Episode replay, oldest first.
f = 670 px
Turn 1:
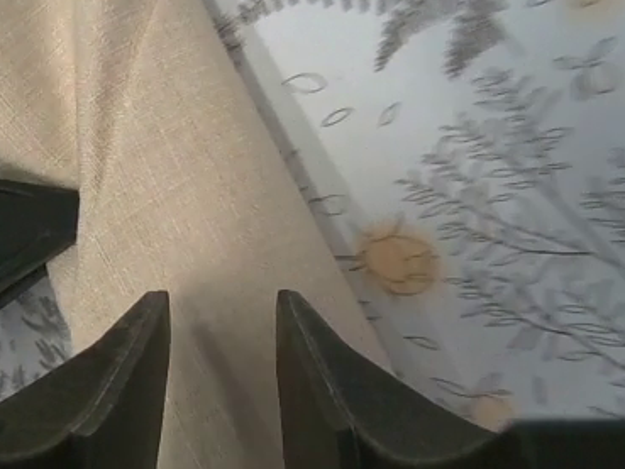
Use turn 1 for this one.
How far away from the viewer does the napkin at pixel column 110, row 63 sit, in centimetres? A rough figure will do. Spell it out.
Eighteen centimetres.
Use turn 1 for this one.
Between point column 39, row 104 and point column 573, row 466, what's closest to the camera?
Point column 573, row 466.
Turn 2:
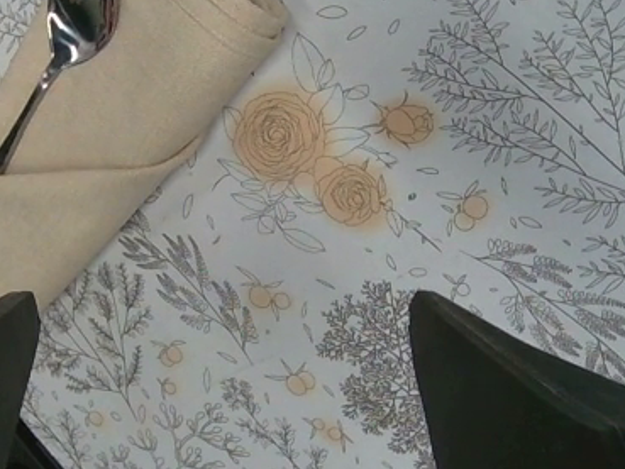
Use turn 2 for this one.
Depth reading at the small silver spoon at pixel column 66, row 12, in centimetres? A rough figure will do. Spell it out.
Twenty-seven centimetres.
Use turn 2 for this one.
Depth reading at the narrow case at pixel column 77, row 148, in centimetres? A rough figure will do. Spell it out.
Thirty centimetres.
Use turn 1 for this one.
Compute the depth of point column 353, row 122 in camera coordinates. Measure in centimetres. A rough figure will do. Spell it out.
Eighteen centimetres.
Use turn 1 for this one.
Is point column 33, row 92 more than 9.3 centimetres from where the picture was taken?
Yes.
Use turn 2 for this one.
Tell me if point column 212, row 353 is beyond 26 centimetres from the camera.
Yes.
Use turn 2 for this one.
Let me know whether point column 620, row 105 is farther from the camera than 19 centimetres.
Yes.
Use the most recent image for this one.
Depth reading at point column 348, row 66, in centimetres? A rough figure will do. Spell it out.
Twenty-eight centimetres.
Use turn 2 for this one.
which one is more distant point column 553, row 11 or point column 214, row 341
Point column 214, row 341.
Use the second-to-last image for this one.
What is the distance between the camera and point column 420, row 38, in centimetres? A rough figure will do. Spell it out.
Seventeen centimetres.
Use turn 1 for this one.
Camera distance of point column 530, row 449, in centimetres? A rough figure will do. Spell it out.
Three centimetres.
